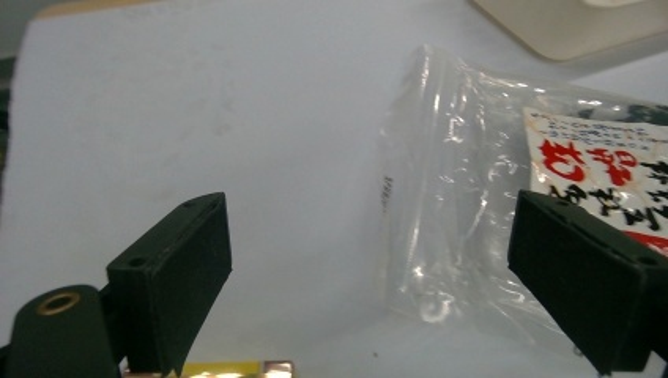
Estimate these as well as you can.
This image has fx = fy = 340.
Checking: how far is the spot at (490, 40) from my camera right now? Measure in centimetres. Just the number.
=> 28.7
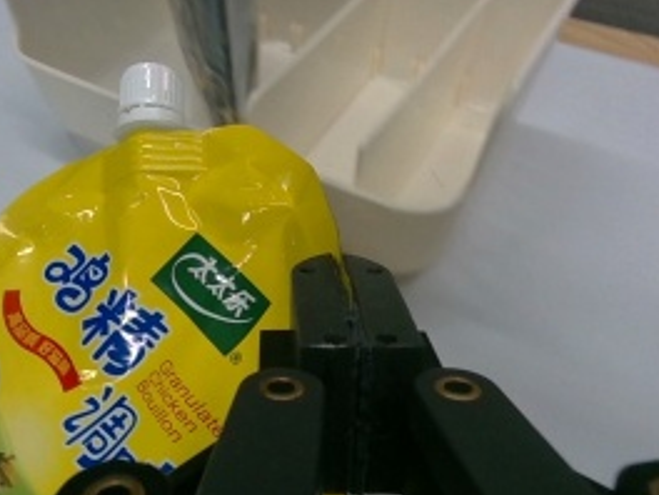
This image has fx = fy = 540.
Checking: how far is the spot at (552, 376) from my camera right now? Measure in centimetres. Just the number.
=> 20.3
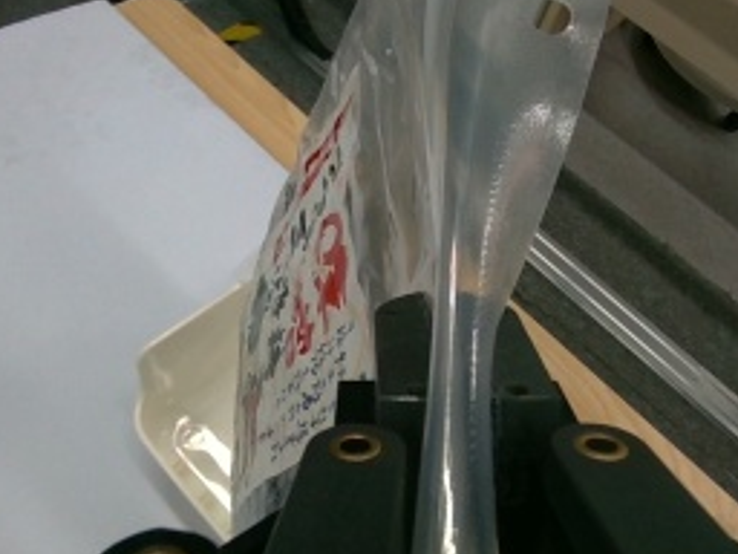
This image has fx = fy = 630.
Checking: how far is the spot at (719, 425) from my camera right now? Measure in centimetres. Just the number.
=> 117.5
